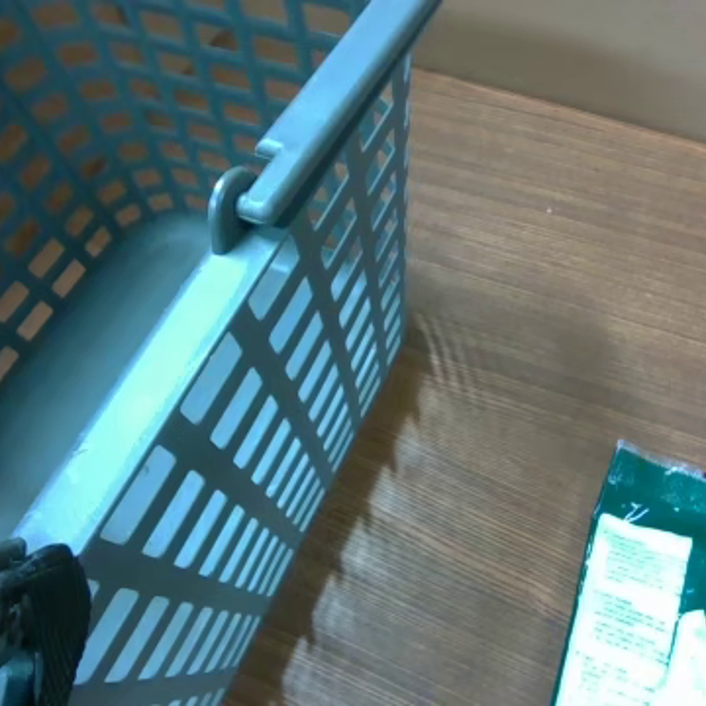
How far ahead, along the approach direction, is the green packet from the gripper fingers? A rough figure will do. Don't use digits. Twenty-one centimetres
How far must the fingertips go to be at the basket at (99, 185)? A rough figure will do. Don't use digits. Forty-two centimetres
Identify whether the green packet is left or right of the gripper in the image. Right
